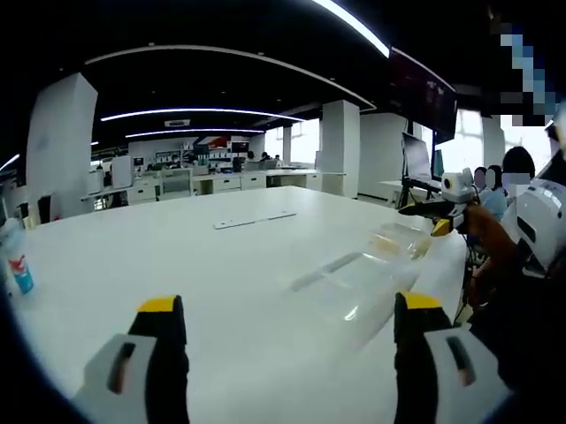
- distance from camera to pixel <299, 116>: 5.38 meters
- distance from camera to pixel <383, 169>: 4.42 meters
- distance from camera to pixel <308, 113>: 5.26 meters
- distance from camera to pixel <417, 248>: 0.38 meters
